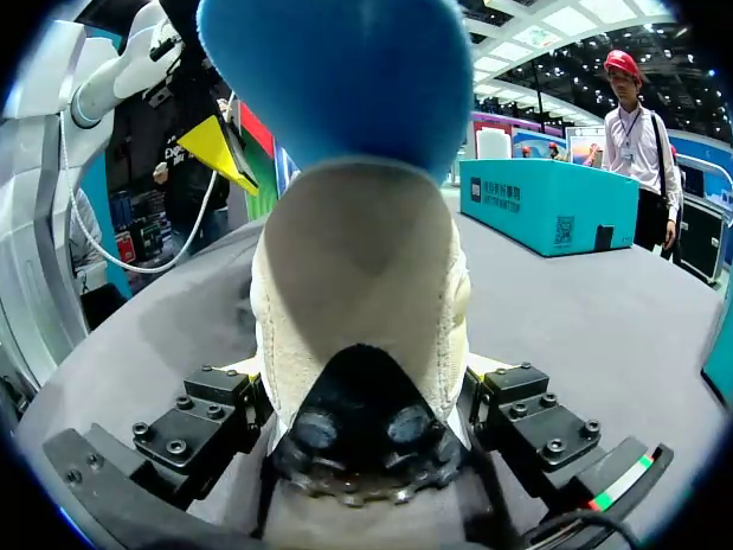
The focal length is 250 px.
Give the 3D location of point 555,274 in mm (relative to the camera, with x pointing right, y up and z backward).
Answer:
(236, -2, -248)

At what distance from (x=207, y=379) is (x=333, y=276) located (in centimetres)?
5.8

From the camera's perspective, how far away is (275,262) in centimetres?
7.3

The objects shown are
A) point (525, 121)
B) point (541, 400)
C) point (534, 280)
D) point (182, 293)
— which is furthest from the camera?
point (525, 121)

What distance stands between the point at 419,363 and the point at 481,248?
1.090 feet

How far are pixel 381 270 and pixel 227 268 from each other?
1.165 feet

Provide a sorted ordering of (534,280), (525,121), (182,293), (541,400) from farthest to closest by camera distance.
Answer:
(525,121), (182,293), (534,280), (541,400)

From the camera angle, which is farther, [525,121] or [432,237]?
[525,121]

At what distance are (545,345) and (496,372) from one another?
0.110m

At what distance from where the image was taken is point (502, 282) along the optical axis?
0.247 m

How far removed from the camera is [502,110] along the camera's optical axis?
5.160m

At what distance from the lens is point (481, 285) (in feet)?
0.812

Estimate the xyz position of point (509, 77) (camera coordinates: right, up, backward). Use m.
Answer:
(3.828, 5.176, -4.265)

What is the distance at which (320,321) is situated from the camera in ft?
0.232

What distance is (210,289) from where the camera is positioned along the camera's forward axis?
27.9 cm

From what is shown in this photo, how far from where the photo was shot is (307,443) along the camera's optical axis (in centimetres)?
5.6

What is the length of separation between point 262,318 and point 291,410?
3.2cm

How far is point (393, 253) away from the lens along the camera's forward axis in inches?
2.80

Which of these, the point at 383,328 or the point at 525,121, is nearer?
the point at 383,328

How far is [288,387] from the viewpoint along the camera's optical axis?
7.1 cm

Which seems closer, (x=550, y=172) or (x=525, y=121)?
(x=550, y=172)

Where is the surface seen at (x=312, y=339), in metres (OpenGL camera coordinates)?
(-0.016, -0.019, -0.071)

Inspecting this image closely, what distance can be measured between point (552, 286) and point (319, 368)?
270mm
